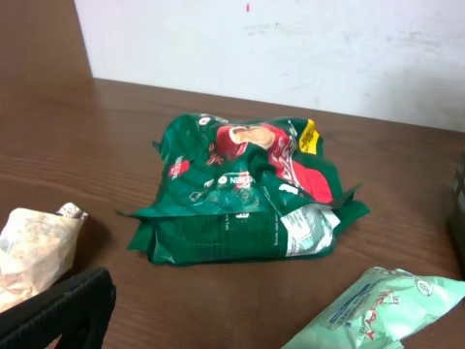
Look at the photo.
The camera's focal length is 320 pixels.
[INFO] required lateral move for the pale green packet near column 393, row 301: right
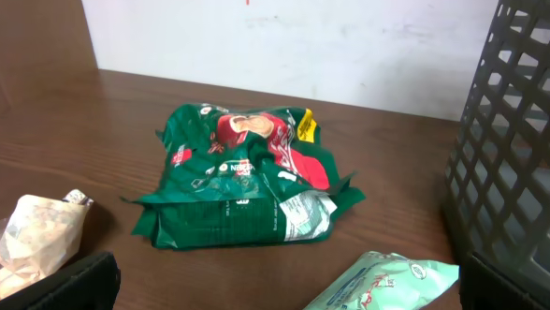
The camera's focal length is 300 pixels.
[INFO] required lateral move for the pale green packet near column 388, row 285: right
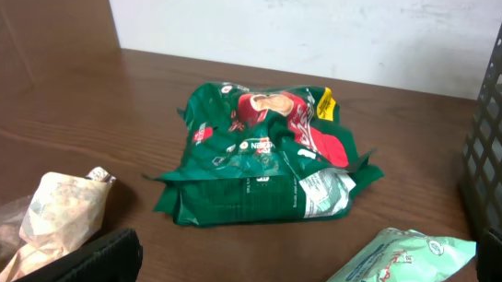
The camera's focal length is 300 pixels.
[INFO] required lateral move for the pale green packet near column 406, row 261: right
